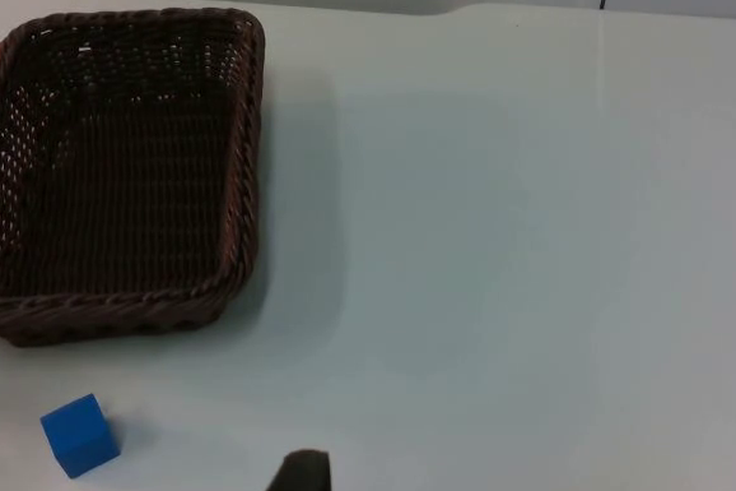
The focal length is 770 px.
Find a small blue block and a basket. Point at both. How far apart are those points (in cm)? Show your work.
Small blue block: at (80, 440), depth: about 40.4 cm
Basket: at (108, 138), depth: about 60.2 cm
Offset across the image: about 20.2 cm
Depth offset = 60.2 - 40.4 = 19.8 cm
Straight-line distance = sqrt(offset across the image^2 + depth offset^2) = sqrt(20.2^2 + 19.8^2) = 28.3 cm
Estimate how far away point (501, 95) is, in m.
0.639
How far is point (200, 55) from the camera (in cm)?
61.3
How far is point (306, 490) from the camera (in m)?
0.098
